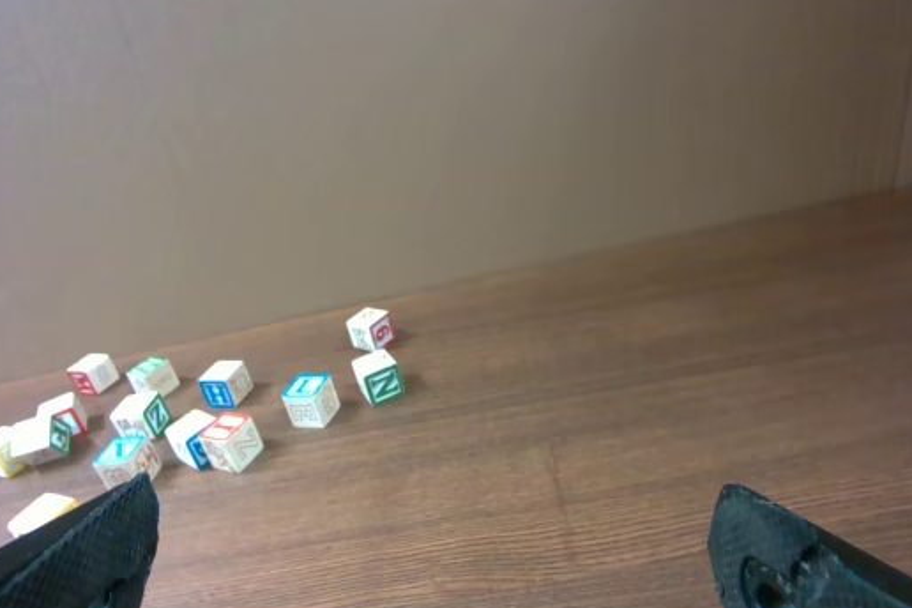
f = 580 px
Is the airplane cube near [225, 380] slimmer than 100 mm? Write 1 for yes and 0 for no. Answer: 1
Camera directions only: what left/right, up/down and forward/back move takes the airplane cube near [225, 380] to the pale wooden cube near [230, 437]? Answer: Right: 32 mm, down: 30 mm, back: 78 mm.
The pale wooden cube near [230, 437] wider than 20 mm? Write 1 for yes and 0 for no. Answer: 1
